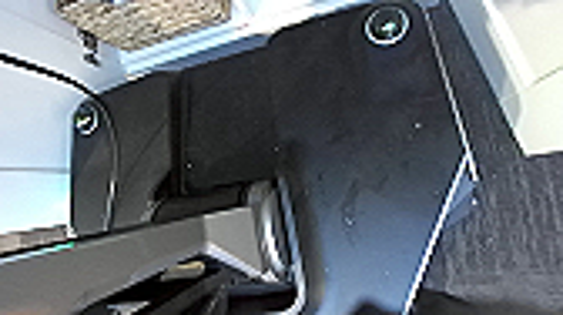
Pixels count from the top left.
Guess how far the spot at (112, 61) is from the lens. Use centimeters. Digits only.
77.3
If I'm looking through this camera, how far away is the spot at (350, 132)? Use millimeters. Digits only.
406
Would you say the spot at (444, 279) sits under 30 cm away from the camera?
No.
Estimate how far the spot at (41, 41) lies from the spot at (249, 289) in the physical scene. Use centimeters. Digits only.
65.2
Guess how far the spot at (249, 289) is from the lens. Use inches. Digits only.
17.7
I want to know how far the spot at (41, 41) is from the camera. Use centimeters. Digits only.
60.8
